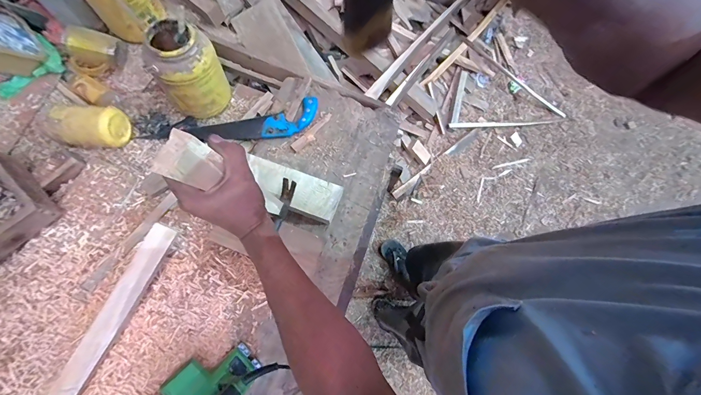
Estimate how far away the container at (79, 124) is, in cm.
71.3
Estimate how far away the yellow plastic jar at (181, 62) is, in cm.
75.5
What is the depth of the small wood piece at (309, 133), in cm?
84.1
